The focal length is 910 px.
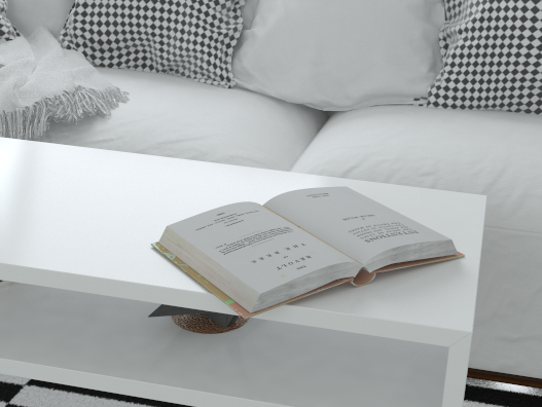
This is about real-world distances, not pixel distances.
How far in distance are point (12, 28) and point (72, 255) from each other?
135cm

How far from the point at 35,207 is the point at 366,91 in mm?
1025

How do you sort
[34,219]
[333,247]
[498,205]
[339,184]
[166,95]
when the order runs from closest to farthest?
[333,247] → [34,219] → [339,184] → [498,205] → [166,95]

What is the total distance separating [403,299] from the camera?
1.07m

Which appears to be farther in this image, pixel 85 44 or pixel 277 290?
pixel 85 44

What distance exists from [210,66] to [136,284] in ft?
3.89

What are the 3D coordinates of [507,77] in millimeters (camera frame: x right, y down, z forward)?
(531, -283, 2028)

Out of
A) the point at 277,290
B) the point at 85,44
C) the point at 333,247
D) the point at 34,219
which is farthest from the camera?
the point at 85,44

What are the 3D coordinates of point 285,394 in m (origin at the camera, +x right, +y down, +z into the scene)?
(0.02, 0.24, 1.13)

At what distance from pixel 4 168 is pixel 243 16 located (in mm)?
1012

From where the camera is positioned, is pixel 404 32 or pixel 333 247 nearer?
pixel 333 247

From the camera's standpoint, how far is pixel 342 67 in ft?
6.96

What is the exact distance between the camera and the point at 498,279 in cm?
171

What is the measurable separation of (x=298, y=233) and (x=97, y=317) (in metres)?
0.34

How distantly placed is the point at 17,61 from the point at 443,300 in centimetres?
134

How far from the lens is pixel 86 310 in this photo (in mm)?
1310

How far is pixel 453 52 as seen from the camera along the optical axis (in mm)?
2066

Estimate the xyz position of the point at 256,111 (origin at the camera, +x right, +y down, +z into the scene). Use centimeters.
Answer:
(-3, -21, 208)

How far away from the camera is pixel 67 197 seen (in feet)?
4.40

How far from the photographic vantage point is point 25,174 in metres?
1.43

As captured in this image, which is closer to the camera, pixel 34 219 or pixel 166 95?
pixel 34 219

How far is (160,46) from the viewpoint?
89.6 inches

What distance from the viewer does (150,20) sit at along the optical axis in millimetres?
2259
